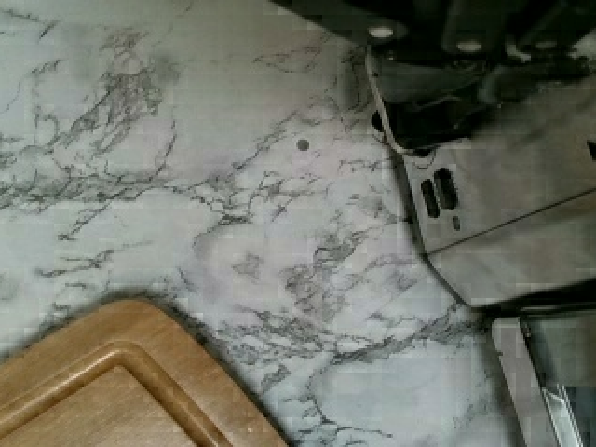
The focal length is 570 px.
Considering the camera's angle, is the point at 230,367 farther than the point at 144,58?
No

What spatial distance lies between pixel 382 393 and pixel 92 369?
0.402ft

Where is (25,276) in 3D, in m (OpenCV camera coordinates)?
(-0.113, 0.022, 0.249)

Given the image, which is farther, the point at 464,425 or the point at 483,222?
the point at 464,425

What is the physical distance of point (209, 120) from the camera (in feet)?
0.901

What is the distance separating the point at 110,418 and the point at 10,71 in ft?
0.520

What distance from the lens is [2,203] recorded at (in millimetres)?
254

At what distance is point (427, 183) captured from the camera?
0.229m

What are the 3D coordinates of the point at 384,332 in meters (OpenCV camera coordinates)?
(0.040, 0.051, 0.264)

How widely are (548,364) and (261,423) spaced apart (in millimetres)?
112

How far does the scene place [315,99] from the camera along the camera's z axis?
285 mm

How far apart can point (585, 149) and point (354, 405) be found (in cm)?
15.9

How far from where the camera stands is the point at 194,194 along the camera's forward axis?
266mm

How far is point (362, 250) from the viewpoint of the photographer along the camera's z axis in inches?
10.68

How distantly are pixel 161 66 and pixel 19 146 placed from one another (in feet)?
0.235

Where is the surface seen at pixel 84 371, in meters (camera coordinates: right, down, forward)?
(-0.081, 0.056, 0.227)

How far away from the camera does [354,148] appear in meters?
0.282

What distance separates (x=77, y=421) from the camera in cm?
22.3

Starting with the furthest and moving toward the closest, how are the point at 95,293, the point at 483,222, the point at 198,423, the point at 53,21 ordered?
1. the point at 53,21
2. the point at 95,293
3. the point at 198,423
4. the point at 483,222

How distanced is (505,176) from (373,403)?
128 mm

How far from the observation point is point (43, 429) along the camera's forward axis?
0.221m

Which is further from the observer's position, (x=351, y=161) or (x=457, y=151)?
(x=351, y=161)

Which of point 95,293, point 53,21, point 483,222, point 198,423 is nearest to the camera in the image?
point 483,222
